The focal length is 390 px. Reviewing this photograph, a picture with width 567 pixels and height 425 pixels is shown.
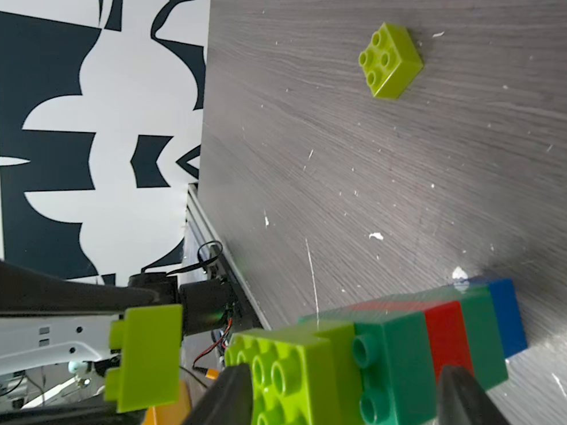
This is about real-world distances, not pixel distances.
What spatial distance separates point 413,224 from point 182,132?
62.3 centimetres

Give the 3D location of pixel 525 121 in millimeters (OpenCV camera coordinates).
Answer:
(116, -40, 165)

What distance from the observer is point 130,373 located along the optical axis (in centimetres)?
15.4

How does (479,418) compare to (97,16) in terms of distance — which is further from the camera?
(97,16)

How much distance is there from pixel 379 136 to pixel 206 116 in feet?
1.669

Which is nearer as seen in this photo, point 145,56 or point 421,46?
point 421,46

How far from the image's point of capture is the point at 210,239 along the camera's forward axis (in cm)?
70.0

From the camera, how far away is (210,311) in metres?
0.555

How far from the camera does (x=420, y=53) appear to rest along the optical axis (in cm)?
22.5

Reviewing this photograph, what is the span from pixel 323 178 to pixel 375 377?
234 millimetres

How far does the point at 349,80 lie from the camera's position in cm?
30.1

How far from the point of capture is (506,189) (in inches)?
7.03

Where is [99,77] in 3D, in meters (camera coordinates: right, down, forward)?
(-0.306, -0.219, 0.702)

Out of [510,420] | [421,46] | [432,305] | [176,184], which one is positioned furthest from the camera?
[176,184]

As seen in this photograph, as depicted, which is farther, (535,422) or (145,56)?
(145,56)

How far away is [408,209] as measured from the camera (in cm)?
24.6

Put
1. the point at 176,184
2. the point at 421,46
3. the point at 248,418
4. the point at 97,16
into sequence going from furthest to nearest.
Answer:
the point at 176,184 → the point at 97,16 → the point at 421,46 → the point at 248,418

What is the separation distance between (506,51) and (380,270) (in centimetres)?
16.2

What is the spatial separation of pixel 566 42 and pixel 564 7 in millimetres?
15

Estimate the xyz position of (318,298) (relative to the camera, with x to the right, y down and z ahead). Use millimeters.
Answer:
(35, 73, 368)

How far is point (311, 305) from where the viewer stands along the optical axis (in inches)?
14.99

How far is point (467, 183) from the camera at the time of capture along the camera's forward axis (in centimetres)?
20.0

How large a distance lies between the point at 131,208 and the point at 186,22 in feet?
1.129
